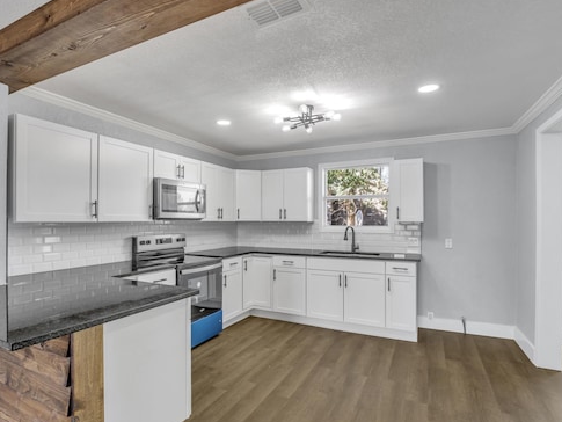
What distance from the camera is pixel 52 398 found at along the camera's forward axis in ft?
4.50

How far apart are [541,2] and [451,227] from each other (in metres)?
2.97

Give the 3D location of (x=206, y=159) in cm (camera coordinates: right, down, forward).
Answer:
(-114, -78, 492)

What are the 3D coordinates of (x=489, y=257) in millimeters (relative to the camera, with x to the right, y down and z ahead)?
(2489, 573, 4211)

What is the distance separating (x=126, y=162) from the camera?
3.11 meters

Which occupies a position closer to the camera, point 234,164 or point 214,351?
point 214,351

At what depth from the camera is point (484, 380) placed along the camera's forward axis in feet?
9.80

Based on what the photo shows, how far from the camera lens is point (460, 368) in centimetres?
322

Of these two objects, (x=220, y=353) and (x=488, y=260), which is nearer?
(x=220, y=353)

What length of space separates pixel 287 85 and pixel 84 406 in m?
2.51

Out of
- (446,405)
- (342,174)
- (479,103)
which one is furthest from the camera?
(342,174)

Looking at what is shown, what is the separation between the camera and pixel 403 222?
435cm

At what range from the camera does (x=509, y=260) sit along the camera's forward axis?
4.15 m

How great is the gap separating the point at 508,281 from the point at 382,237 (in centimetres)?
146

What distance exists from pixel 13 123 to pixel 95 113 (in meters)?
0.93

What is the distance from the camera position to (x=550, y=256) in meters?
3.30

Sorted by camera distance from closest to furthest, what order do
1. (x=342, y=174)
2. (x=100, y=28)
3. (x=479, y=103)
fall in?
1. (x=100, y=28)
2. (x=479, y=103)
3. (x=342, y=174)

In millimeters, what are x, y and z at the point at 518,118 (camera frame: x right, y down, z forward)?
(2476, -965, 3757)

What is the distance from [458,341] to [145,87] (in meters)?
4.23

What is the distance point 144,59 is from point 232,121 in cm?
147

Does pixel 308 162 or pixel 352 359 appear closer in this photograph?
pixel 352 359

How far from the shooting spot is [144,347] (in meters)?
1.69

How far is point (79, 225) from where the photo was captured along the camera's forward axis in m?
2.99
